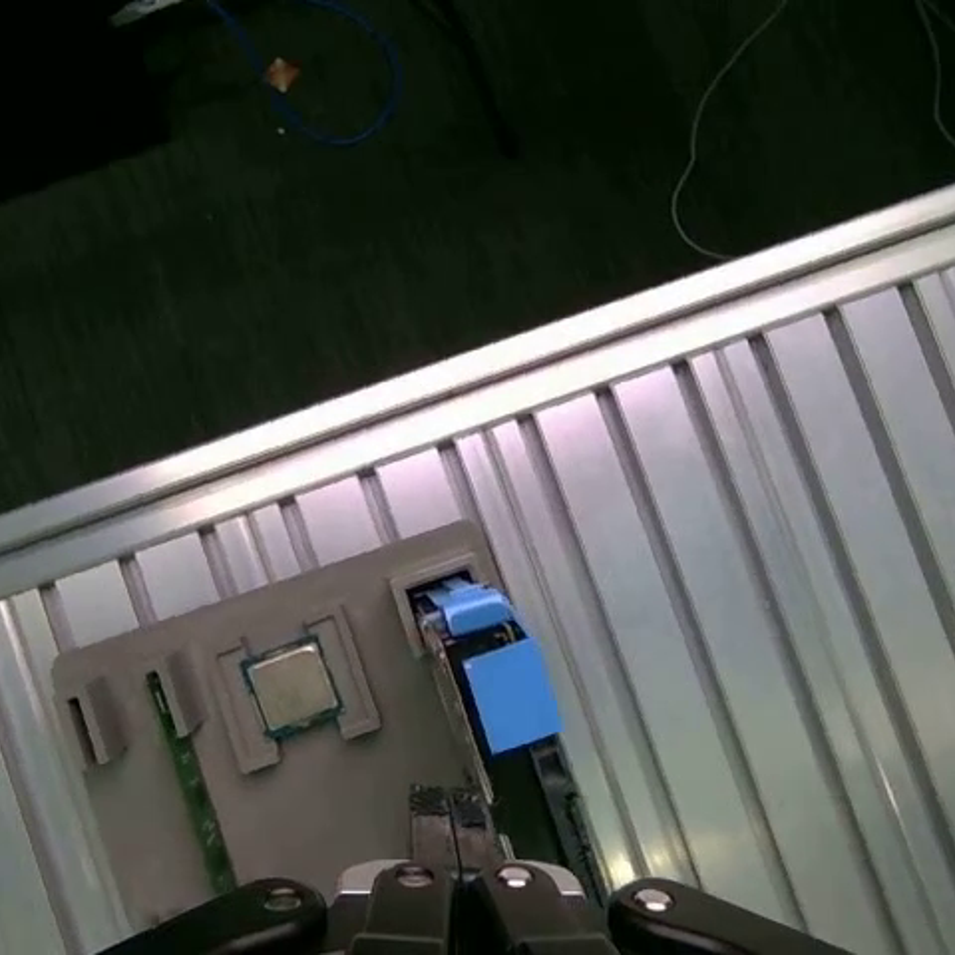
Check whether the processor chip measures more than 6.3 cm from side to side.
no

